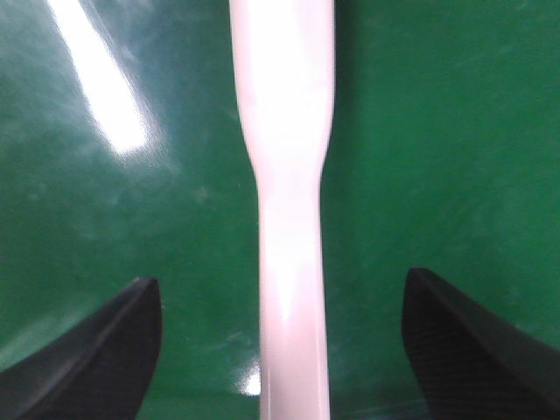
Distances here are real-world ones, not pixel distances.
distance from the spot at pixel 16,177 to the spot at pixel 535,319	28.1 centimeters
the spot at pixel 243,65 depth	16.3 centimeters
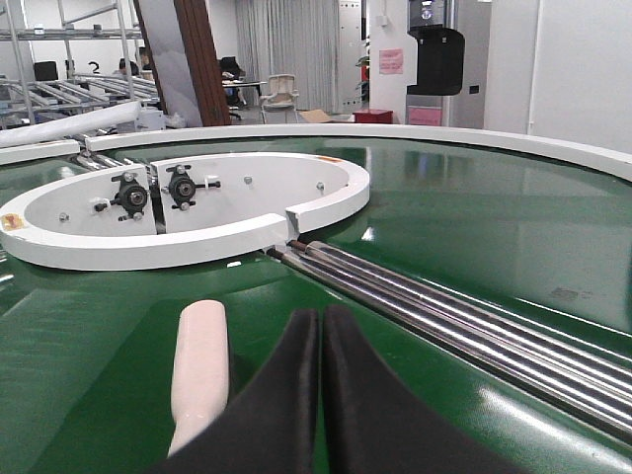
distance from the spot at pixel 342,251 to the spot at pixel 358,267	5.7 centimeters
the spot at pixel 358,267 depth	62.8 centimeters
